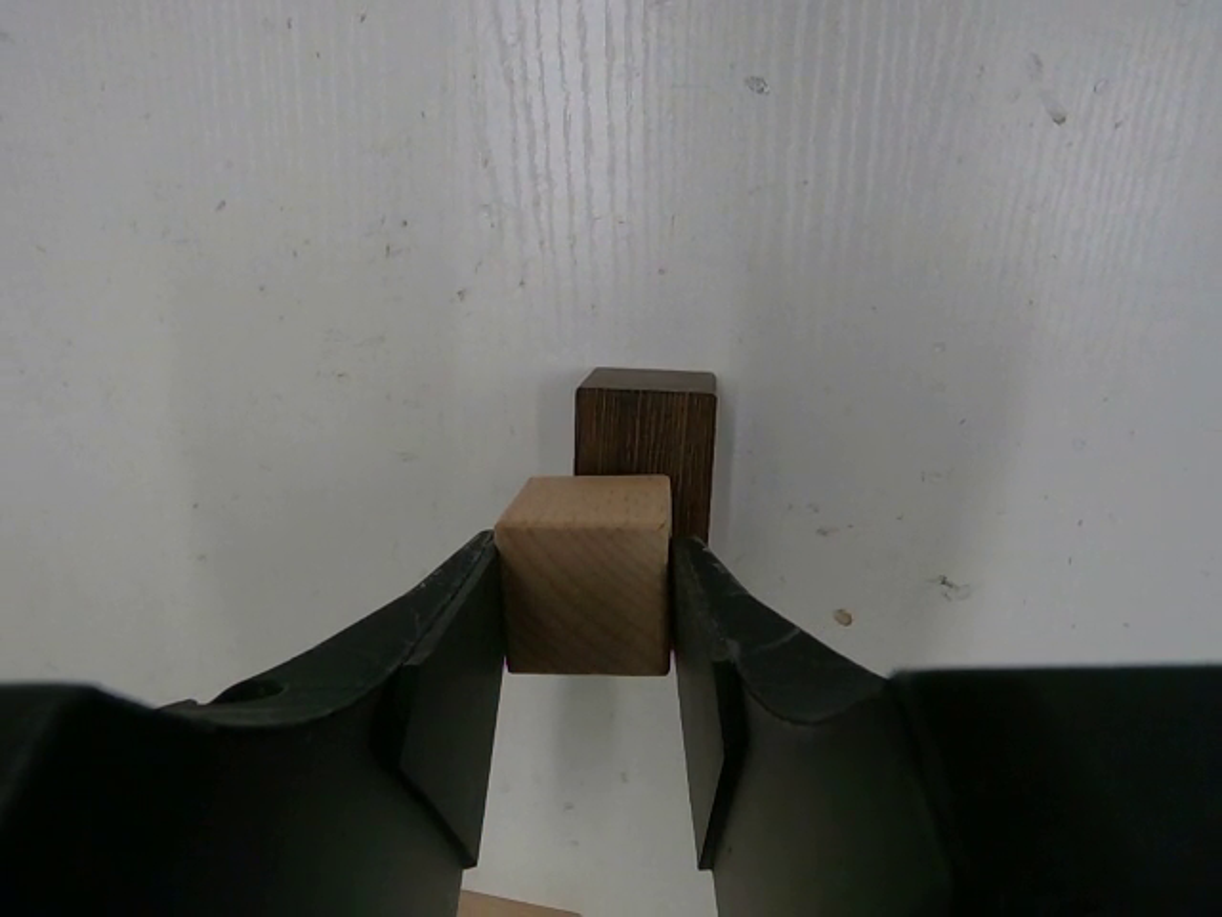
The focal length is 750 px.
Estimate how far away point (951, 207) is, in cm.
16.3
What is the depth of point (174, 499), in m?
0.204
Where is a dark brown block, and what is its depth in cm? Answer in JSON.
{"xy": [646, 421], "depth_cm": 15.5}
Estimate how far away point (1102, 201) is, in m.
0.159
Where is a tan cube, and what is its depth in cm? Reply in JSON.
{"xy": [583, 543], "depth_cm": 12.7}
